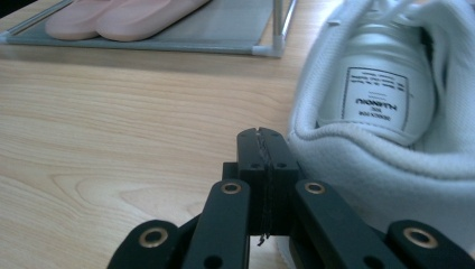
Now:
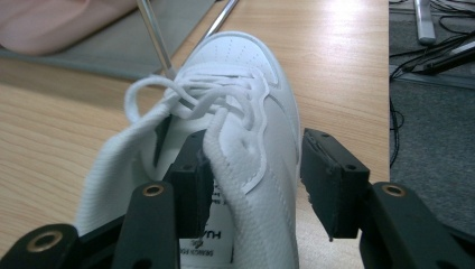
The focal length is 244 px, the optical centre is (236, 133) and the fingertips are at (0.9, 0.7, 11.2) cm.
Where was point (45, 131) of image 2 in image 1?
[166, 96]
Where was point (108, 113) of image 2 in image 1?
[222, 79]
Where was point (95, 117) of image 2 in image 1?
[211, 82]
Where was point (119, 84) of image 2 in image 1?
[219, 57]
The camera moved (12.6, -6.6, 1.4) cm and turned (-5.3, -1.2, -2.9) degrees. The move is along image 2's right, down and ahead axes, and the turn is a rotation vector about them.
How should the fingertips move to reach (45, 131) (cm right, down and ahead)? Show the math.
Same point in image 1: (166, 96)
Lens distortion: small
Without the rotation = (166, 96) rotated by (5.3, 1.2, 2.9) degrees = (173, 69)
Shift in x = 173 - 45 = 128 px
Pixels from centre = 173 - 236 = -63 px
Depth = (focal length * move right - pixels from centre * move ahead) / shift = (244 * 12.6 - (-63) * 1.4) / 128 = (3074.4 - (-88.2)) / 128 = 3162.6 / 128 = 24.7 cm
Right of the camera ~ -19.6 cm
Down from the camera ~ -0.2 cm
Offset = (right, down, depth) - fingertips = (-19.6, -0.2, 24.7) - (0.9, 0.7, 11.2) = (-20.5, -0.9, 13.5) cm
Between the fingers? no
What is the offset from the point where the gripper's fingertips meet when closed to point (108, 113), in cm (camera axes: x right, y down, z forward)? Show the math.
Same point in image 1: (222, 79)
Lens distortion: small
Without the rotation = (222, 79) rotated by (5.3, 1.2, 2.9) degrees = (230, 54)
Shift in x = 230 - 108 = 122 px
Pixels from centre = 230 - 236 = -6 px
Depth = (focal length * move right - pixels from centre * move ahead) / shift = (244 * 12.6 - (-6) * 1.4) / 122 = (3074.4 - (-8.4)) / 122 = 3082.8 / 122 = 25.3 cm
Right of the camera ~ -13.5 cm
Down from the camera ~ -2.1 cm
Offset = (right, down, depth) - fingertips = (-13.5, -2.1, 25.3) - (0.9, 0.7, 11.2) = (-14.4, -2.8, 14.1) cm
Between the fingers? no
